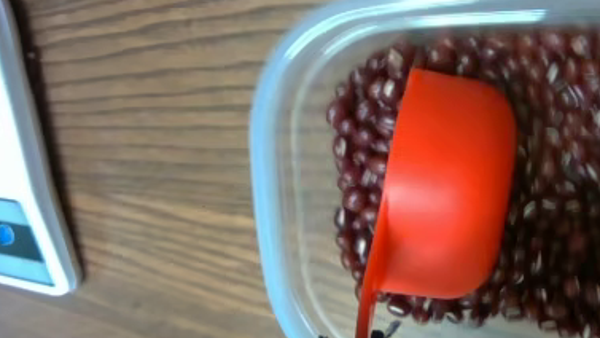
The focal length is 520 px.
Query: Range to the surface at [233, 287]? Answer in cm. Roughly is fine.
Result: 26 centimetres.
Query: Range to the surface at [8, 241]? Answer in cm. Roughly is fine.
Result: 31 centimetres.
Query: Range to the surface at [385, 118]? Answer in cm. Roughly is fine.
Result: 15 centimetres.
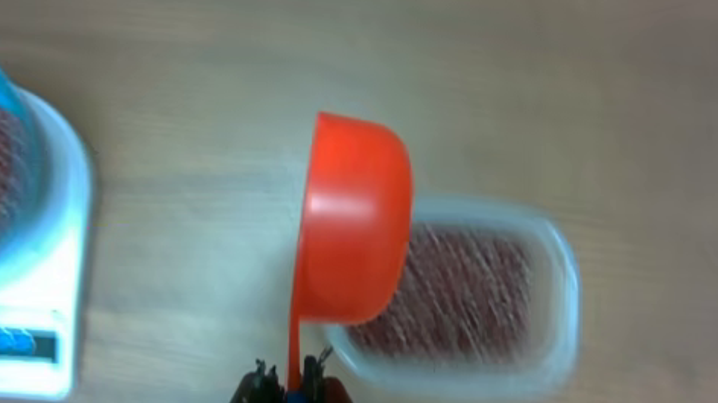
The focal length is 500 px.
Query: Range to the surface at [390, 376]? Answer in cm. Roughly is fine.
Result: 34 centimetres.
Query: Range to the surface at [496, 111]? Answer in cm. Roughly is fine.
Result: 41 centimetres.
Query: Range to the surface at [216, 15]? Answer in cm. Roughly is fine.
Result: 39 centimetres.
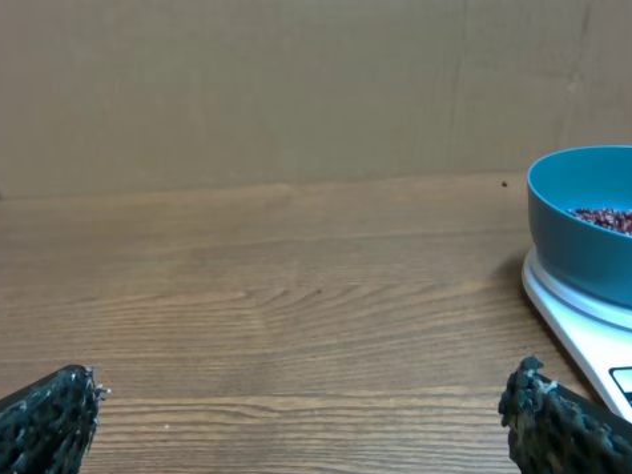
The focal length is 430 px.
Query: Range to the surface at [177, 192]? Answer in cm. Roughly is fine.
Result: 61 centimetres.
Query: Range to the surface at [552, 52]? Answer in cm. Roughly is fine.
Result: 53 centimetres.
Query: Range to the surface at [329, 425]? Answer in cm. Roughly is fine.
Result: 27 centimetres.
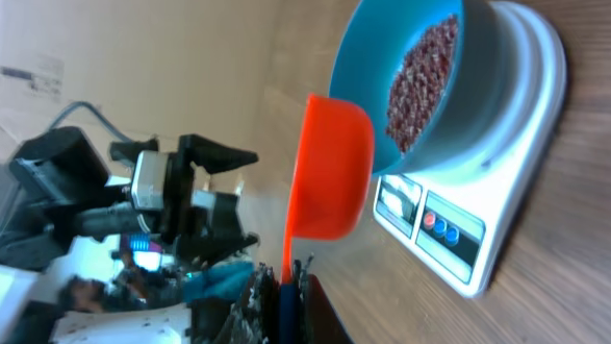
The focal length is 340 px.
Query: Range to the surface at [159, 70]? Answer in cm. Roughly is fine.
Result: 89 centimetres.
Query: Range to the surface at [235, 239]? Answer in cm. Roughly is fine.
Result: 33 centimetres.
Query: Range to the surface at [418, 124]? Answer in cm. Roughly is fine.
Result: 29 centimetres.
